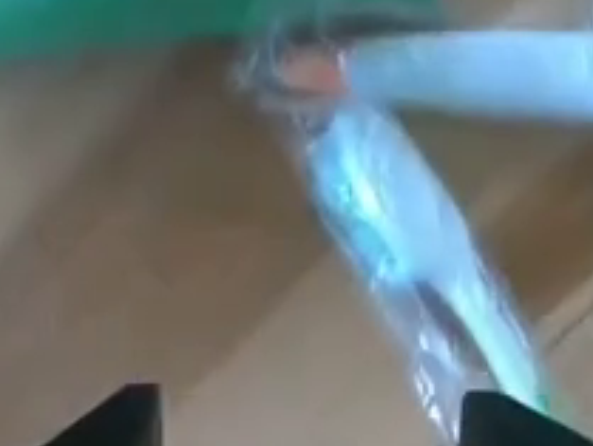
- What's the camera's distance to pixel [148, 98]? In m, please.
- Around 0.155 m.
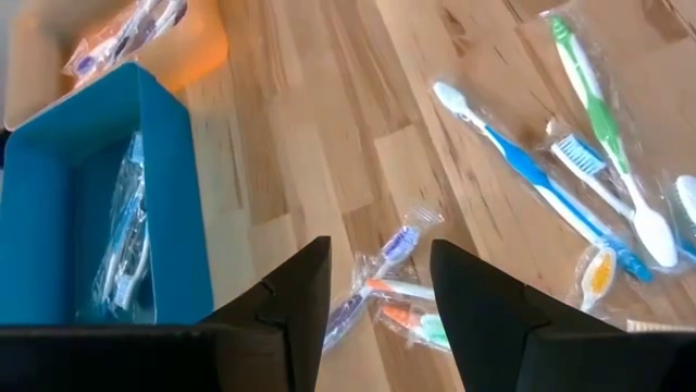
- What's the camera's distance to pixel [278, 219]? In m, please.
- Around 0.305 m.
